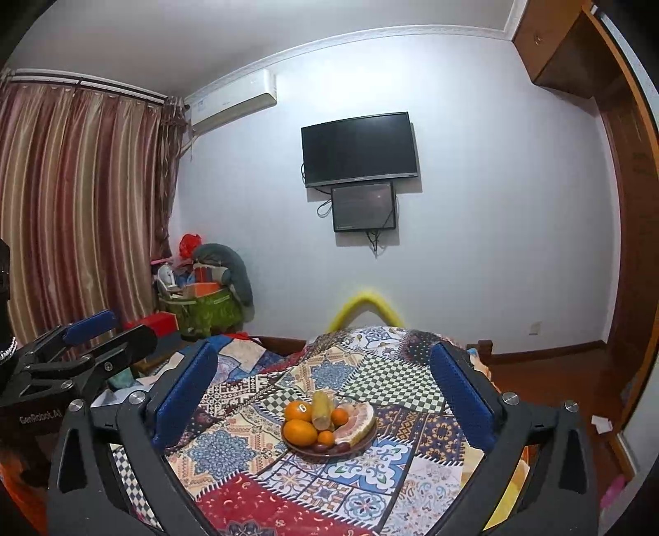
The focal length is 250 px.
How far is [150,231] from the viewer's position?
1.786 meters

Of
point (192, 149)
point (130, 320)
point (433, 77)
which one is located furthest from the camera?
point (192, 149)

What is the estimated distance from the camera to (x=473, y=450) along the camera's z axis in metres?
0.323

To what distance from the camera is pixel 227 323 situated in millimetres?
1827

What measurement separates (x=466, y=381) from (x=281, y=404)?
553 millimetres

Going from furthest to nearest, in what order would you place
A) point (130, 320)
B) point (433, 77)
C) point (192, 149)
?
point (192, 149), point (130, 320), point (433, 77)

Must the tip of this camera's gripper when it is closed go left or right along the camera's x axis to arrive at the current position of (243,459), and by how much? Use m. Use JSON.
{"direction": "left", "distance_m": 0.144}

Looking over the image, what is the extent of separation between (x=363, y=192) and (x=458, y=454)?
4.650 ft

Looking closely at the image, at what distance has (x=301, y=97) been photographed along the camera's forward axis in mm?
1558

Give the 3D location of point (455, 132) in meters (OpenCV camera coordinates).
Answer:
(0.847, -0.894, 1.277)

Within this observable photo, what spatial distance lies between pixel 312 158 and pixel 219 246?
0.942 m

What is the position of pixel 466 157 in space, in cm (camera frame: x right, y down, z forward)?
(90.5, -72.6, 128.6)

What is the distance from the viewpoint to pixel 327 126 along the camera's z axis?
1480mm

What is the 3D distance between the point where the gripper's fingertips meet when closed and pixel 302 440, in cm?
36.6

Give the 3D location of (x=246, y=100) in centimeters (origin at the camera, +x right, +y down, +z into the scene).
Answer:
(-57.5, -132.3, 156.9)

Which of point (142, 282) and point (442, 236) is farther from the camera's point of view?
point (142, 282)

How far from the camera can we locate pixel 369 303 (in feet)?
5.443

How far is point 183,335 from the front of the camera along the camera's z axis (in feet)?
5.356

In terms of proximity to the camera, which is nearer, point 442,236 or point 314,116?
point 442,236

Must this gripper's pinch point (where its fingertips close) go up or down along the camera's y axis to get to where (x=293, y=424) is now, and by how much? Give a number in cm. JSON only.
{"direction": "down", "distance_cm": 23.9}

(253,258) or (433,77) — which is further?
(253,258)

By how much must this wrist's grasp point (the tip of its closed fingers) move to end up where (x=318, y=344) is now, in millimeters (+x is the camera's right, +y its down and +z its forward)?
(-12, 224, 785)

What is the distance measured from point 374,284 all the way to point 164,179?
1.974 metres

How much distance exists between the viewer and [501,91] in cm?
107.3

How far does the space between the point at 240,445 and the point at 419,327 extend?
56.70 inches

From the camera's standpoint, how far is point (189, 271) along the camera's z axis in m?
1.821

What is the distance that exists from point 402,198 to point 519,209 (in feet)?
2.621
